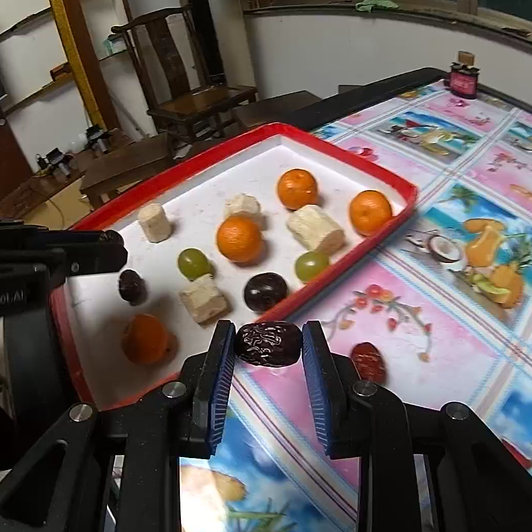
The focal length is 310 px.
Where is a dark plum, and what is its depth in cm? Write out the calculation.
Position in the image: (266, 291)
Opposite edges: (245, 303), (283, 278)
Size in pixels = √((283 - 245)² + (303 - 278)²) = 45 px
Physical size ≈ 2.9 cm
Distance = focal length · physical size / size in pixels = 310 · 2.9 / 45 = 20.0 cm
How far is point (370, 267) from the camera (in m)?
0.229
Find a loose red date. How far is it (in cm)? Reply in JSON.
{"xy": [369, 360], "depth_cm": 16.5}
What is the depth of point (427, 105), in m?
0.433
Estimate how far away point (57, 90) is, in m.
1.393
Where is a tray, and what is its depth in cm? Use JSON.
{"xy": [360, 164], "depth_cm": 28.4}
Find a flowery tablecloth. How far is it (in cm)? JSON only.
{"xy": [513, 307], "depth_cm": 18.0}
